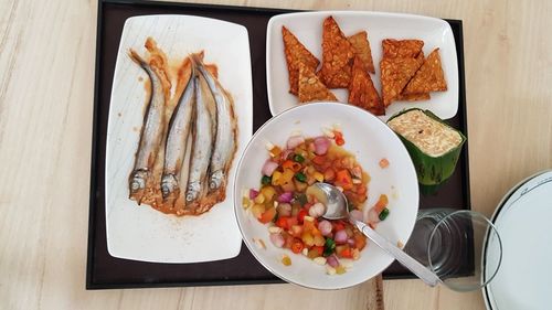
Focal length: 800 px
width (the white rectangular plate at (125, 139)) ... 146 mm
the white rectangular plate at (125, 139) len ... 266 mm
required jaw opening for the drinking glass ... 83 mm
length estimate for the metal spoon ... 166 mm
measured depth of the green banana leaf wrap ... 870 mm
